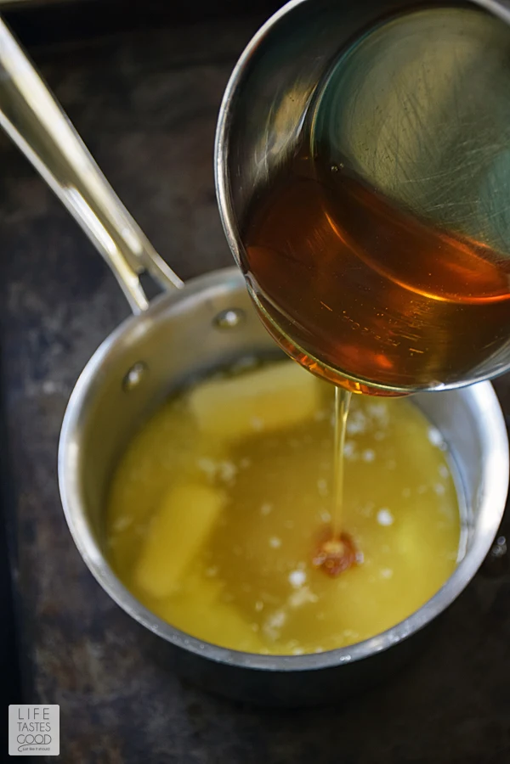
The distance between the camera and the pale yellow butter chunk at [256, 401] comes out to 53.3 cm.
Relative to the camera, point [342, 555] sits at a depth of 49.0 cm.
The distance from the melted butter at [274, 511] to the pale yellow butter chunk at [256, 401] is 5.3 cm.
The real-world distance between point [98, 294] and point [342, 555] is approximately 16.6 cm.
distance from point [278, 437] to point [192, 564] is roughly 7.0 cm
The melted butter is at a depth of 50.5 cm.
Relative to the camera, point [278, 437] sits at a depth of 52.6 cm.
The distance from the camera to point [192, 564] is 49.0 cm.
